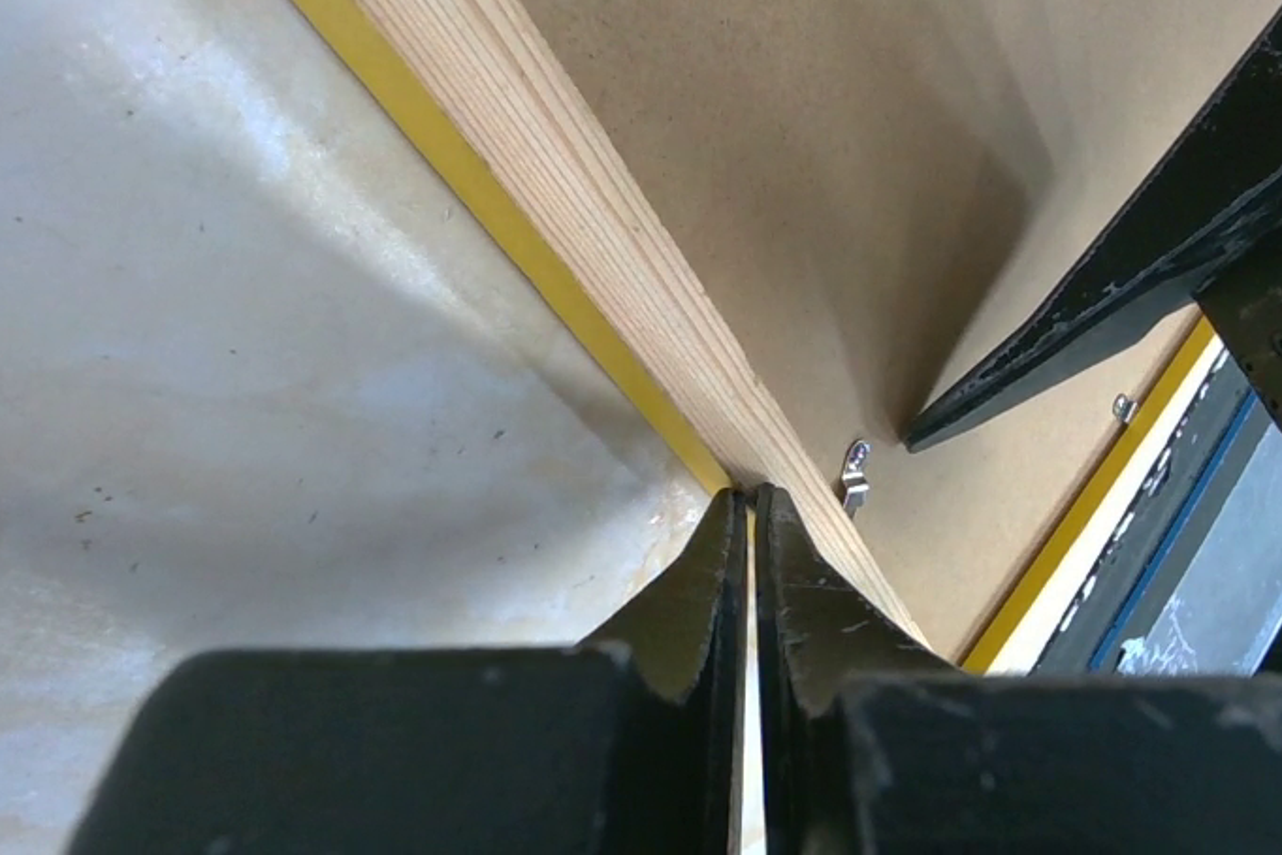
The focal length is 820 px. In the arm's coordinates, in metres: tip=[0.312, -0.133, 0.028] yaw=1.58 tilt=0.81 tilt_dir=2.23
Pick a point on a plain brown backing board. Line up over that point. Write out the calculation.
Plain brown backing board: pixel (889, 115)
Going straight down, the gripper lands at: (692, 471)
Offset right in the picture ≈ 0.041 m
Offset up in the picture ≈ 0.067 m
Picture right, in the arm's axes = (cos(yaw), sin(yaw)) = (cos(1.58), sin(1.58)) = (-0.009, 1.000)
Picture up, in the arm's axes = (-sin(yaw), cos(yaw)) = (-1.000, -0.009)
Move = offset right · picture right + offset up · picture up = 0.041 · (-0.009, 1.000) + 0.067 · (-1.000, -0.009) = (-0.067, 0.040) m
New position = tip + move = (0.312, -0.133) + (-0.067, 0.040) = (0.245, -0.093) m
Distance to move = √((-0.067)² + 0.040²) = 0.078 m
Lined up already (within 0.02 m)? 0.078 ≥ 0.02, so no
